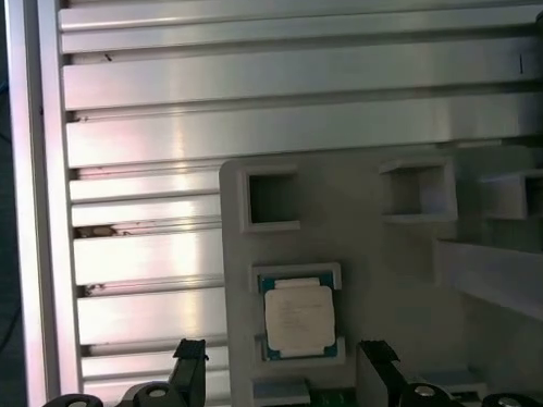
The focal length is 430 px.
distance camera to the narrow green board at (328, 398) - 28 centimeters.
distance camera to the grey moulded holder at (398, 295) - 29 centimeters.
sensor-to-cpu at (299, 317) distance - 27 centimeters.
distance camera to the spot at pixel (95, 16) - 29 centimeters.
which farther the spot at pixel (367, 128) vs the spot at pixel (386, 397) - The spot at pixel (367, 128).
the spot at pixel (209, 133) depth estimate - 29 centimeters.
Euclidean the spot at pixel (386, 397)–the spot at pixel (313, 85) - 23 centimeters.
